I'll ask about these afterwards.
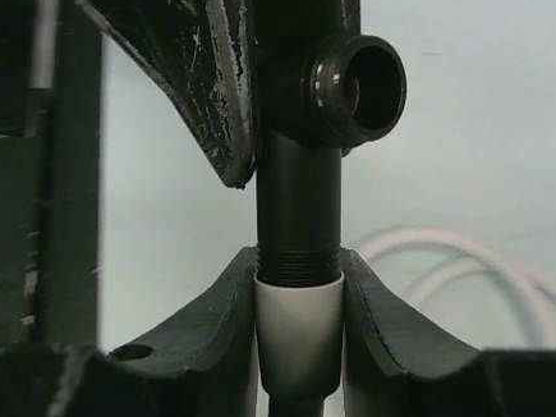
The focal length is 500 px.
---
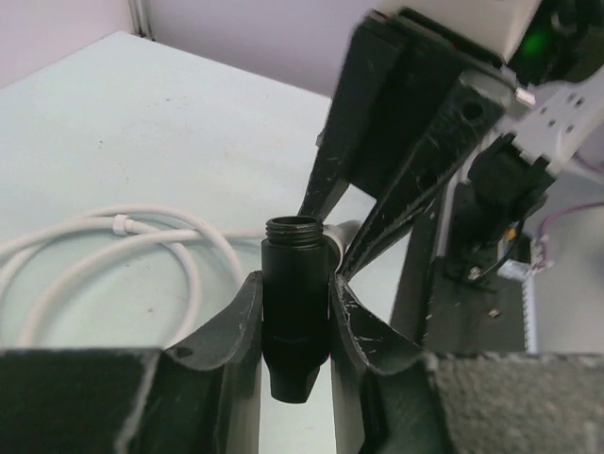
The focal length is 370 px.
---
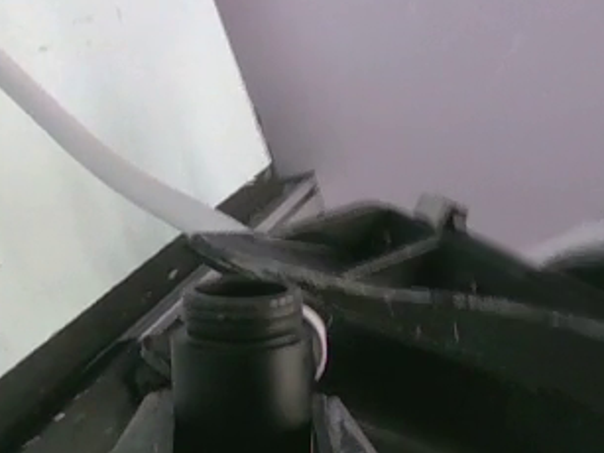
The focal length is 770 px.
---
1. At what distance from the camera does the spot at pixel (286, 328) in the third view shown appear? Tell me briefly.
12.6 cm, roughly.
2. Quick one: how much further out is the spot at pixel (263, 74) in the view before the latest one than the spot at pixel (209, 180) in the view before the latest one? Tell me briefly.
28.8 cm more distance.
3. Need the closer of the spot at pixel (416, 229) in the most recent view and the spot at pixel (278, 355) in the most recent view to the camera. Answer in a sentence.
The spot at pixel (278, 355) in the most recent view is closer to the camera.
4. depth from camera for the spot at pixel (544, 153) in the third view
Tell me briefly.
Estimated at 76.8 cm.
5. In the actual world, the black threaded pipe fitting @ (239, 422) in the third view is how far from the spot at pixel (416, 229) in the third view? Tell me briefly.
Best guess: 13.0 cm.
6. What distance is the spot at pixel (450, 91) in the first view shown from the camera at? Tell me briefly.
Maybe 49.0 cm.
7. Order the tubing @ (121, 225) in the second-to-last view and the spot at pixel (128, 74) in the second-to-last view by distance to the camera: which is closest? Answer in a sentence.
It looks like the tubing @ (121, 225) in the second-to-last view is nearer.
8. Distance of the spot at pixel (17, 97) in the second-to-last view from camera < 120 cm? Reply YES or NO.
YES
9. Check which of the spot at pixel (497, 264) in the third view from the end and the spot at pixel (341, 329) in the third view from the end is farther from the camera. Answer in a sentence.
The spot at pixel (497, 264) in the third view from the end is further.
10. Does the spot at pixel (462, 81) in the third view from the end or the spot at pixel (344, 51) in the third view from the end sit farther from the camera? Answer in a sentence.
The spot at pixel (462, 81) in the third view from the end is more distant.
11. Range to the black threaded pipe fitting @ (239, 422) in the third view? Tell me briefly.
About 12.1 cm.
